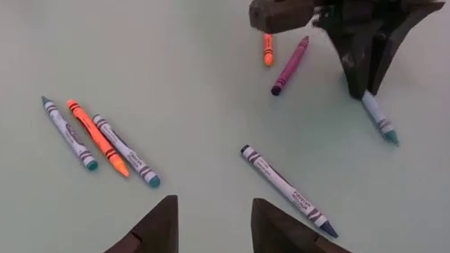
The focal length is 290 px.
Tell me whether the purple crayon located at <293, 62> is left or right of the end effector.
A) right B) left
A

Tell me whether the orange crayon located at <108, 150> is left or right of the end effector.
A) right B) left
B

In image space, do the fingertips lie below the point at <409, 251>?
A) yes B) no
B

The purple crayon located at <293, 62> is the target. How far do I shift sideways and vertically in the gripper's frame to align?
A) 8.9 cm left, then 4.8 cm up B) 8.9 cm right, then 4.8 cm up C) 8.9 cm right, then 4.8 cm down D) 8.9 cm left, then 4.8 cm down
B

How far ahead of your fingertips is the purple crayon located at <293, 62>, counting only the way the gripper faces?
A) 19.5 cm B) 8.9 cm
A

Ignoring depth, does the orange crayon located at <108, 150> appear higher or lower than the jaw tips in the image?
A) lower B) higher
B

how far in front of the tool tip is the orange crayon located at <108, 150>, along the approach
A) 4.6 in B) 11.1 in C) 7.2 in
A

